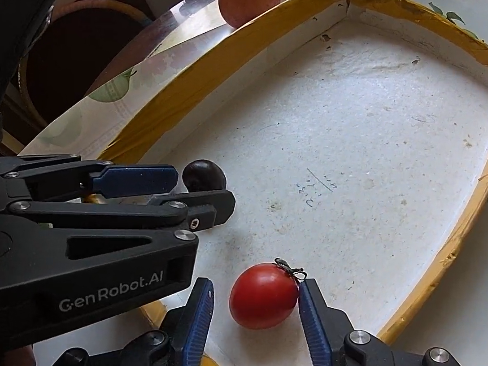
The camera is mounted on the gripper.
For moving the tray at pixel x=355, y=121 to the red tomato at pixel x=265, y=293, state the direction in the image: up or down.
down
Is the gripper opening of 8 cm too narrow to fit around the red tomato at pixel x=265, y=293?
no
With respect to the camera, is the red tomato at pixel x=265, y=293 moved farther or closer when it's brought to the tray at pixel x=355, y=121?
farther
